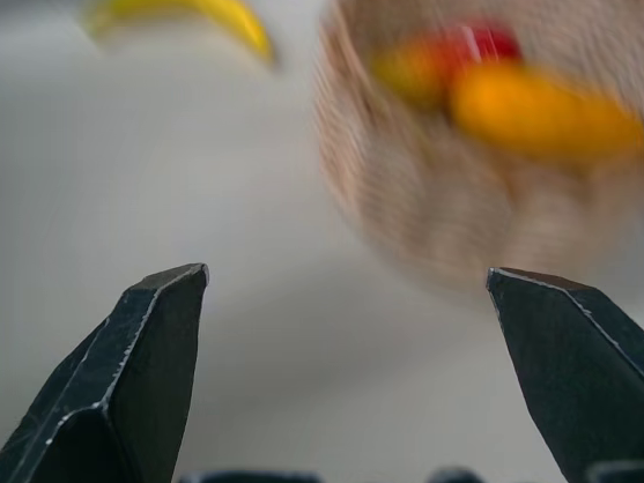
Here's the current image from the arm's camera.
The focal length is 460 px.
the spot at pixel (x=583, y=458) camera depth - 2.9 inches
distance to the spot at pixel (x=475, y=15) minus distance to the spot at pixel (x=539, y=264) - 3.3 inches
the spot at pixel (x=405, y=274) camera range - 10.3 inches
